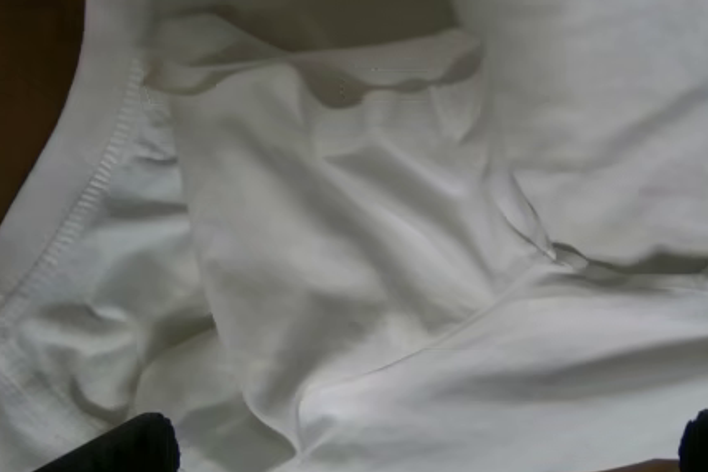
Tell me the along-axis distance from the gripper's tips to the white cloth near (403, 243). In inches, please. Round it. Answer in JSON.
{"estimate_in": 5}
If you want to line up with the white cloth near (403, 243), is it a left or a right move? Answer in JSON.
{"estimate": "left"}
